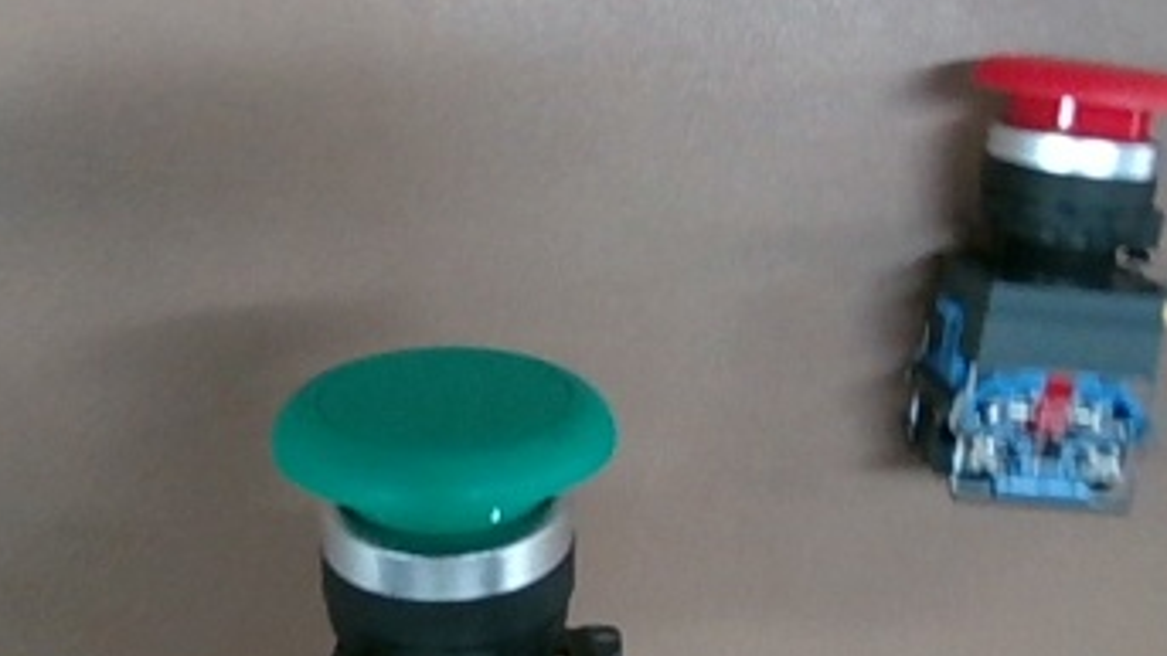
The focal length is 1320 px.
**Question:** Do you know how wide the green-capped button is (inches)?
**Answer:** Around 1.4 inches.

